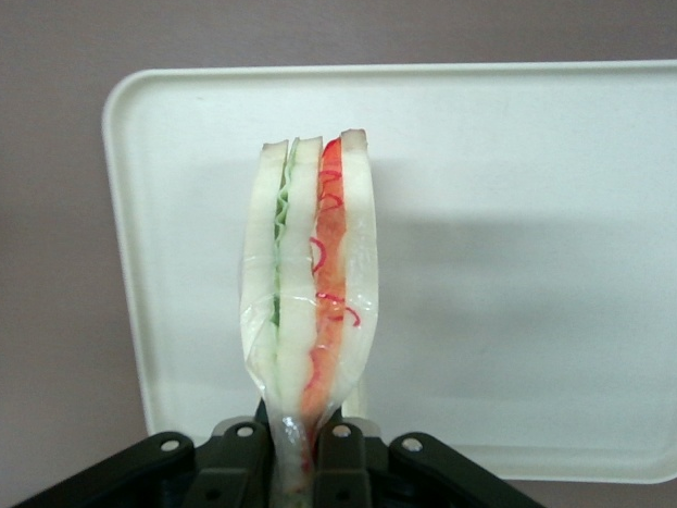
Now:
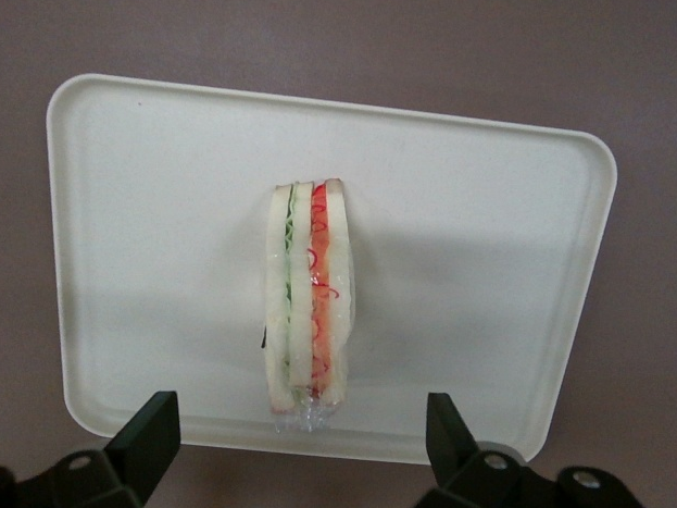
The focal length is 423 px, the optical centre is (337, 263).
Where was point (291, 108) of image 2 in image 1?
[370, 80]
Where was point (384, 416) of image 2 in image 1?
[500, 425]
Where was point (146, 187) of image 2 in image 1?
[214, 191]
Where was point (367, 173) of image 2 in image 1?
[465, 146]
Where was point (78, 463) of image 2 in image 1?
on the gripper
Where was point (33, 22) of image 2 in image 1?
[81, 24]
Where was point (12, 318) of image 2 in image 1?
[88, 347]
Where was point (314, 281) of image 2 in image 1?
moved
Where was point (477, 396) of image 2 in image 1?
[612, 395]
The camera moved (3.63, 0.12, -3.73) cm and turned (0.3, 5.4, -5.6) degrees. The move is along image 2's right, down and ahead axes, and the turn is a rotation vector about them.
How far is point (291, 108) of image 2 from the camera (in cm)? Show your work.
In image 1: (370, 80)
Lens distortion: small
Corrected for the turn = (370, 80) rotated by (-0.3, -5.4, 5.6) degrees = (348, 86)
Shift in x = 348 - 291 = 57 px
Pixels from centre = 348 - 337 = 11 px
Depth = (focal length * move right - pixels from centre * move ahead) / shift = (423 * 3.63 - 11 * (-3.73)) / 57 = (1535.49 - (-41.03)) / 57 = 1576.52 / 57 = 27.7 cm
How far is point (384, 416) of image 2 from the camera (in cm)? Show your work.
In image 1: (500, 425)
Lens distortion: small
Corrected for the turn = (500, 425) rotated by (-0.3, -5.4, 5.6) degrees = (440, 436)
Shift in x = 440 - 384 = 56 px
Pixels from centre = 440 - 337 = 103 px
Depth = (focal length * move right - pixels from centre * move ahead) / shift = (423 * 3.63 - 103 * (-3.73)) / 56 = (1535.49 - (-384.19)) / 56 = 1919.68 / 56 = 34.3 cm
